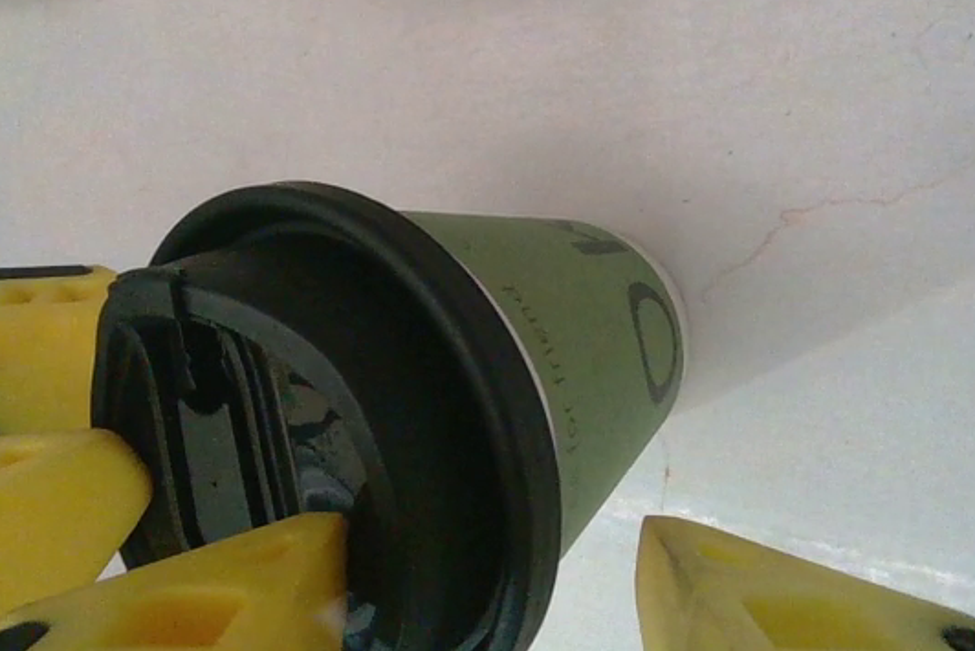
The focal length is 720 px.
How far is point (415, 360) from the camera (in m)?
0.090
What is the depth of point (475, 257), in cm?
10.8
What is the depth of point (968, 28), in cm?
14.5
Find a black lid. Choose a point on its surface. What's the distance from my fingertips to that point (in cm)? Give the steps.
Where the fingertips would meet: at (496, 549), depth ≈ 9.4 cm
Black lid: at (303, 356), depth ≈ 8.6 cm
Forward = object depth - fingertip depth = 8.6 - 9.4 = -0.8 cm
Right of the fingertips ≈ -2.3 cm
Down from the fingertips ≈ -2.6 cm
Distance = sqrt(forward^2 + right^2 + down^2) = sqrt((-0.8)^2 + (-2.3)^2 + (-2.6)^2) = 3.6 cm
